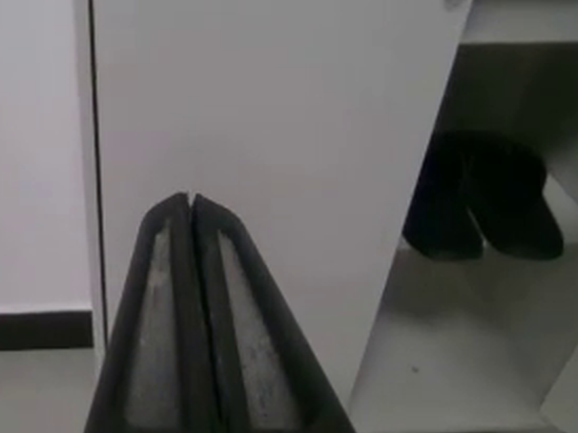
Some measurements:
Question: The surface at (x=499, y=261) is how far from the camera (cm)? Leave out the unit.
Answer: 85.3

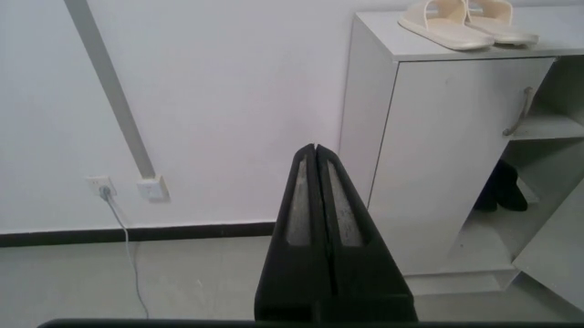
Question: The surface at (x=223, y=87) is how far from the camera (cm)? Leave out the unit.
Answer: 68.4

